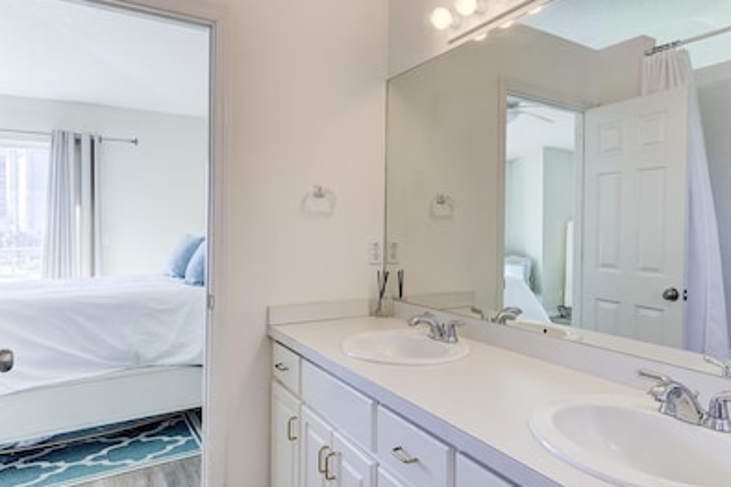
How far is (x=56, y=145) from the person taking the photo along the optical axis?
4872mm

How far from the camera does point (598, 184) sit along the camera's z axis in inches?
56.6

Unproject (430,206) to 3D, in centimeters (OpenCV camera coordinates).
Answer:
(29, -16, 216)

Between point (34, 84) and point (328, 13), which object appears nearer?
point (328, 13)

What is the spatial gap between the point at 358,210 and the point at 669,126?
1.34m

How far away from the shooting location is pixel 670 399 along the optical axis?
3.34ft

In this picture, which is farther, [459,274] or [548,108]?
[459,274]

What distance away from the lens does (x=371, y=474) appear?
1.36 m

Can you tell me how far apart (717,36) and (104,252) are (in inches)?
205

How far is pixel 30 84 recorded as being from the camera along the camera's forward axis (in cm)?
445

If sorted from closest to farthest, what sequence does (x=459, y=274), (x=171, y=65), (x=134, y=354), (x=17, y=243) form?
1. (x=459, y=274)
2. (x=134, y=354)
3. (x=171, y=65)
4. (x=17, y=243)

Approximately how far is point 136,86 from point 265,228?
9.96 feet

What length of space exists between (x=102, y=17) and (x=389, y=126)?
184 cm

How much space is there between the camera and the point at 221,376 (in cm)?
203

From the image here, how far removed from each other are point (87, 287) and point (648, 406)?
11.1ft

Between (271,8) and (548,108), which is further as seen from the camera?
(271,8)

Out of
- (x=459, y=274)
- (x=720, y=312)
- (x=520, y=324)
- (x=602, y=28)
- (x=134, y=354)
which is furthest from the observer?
(x=134, y=354)

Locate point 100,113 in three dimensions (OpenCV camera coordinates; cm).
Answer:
(-248, -125, 510)

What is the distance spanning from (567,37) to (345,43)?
104cm

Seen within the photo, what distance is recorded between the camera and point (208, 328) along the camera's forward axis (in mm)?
2027

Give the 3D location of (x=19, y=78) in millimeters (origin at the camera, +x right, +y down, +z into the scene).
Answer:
(-2706, -1319, 4300)

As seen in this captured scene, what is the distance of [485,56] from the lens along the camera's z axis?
6.11 ft

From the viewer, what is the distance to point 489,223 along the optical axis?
1.88 meters
